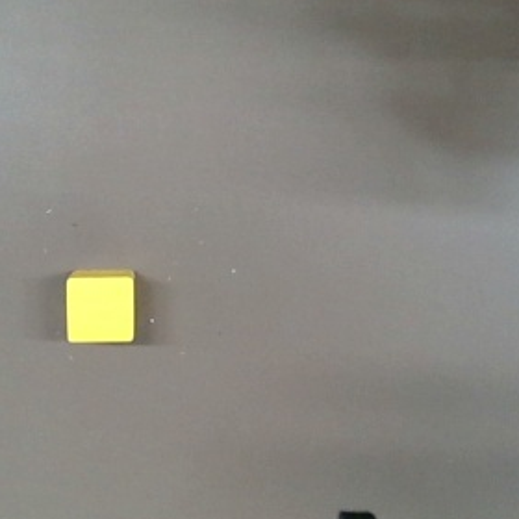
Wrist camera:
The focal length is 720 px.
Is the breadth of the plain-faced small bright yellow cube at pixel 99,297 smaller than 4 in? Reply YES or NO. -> YES
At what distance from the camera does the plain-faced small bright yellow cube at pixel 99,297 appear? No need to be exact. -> 54 cm
